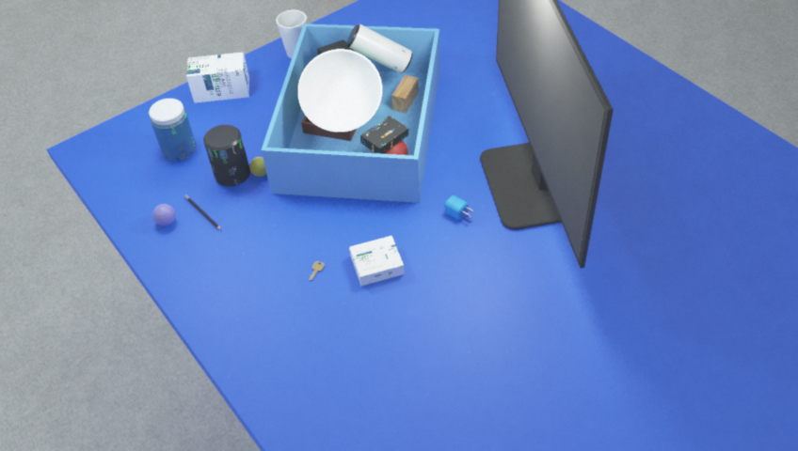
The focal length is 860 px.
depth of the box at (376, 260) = 5.1 ft.
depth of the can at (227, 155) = 5.5 ft.
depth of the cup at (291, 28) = 6.3 ft.
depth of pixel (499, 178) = 5.6 ft.
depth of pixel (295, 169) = 5.5 ft.
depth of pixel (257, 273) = 5.2 ft.
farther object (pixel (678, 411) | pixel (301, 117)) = Pixel (301, 117).
